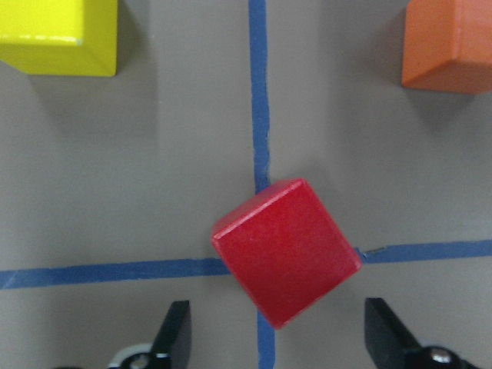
After a 0.02 meters push forward along its pointing axis, is the end effector still shy of the tape crossing? Write 1 for yes and 0 for no.
1
What planar nudge makes the fingers point straight at the tape crossing? (in m) No need to be exact.
left by 0.03 meters, up by 0.01 meters
What translation, sideways and vertical only, points the jaws at the red block? (in m) No need to be exact.
right by 0.00 meters, up by 0.03 meters
Looking at this photo, what's the depth of the red block? (in m) No need to be exact.
0.15 meters
